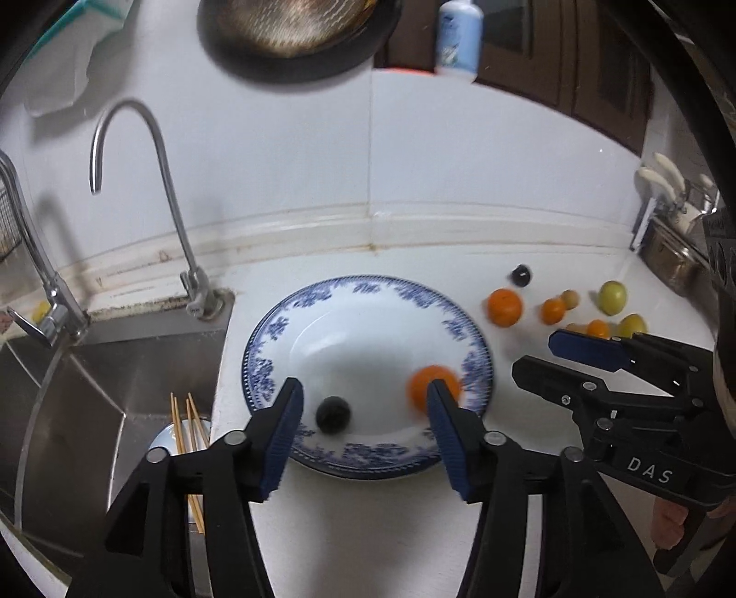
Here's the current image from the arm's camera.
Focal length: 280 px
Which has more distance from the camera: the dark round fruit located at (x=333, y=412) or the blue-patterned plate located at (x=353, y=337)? The blue-patterned plate
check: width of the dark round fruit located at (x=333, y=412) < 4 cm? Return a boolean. True
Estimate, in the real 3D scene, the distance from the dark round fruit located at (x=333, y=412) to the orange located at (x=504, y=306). 20 cm
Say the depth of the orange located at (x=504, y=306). 26 cm
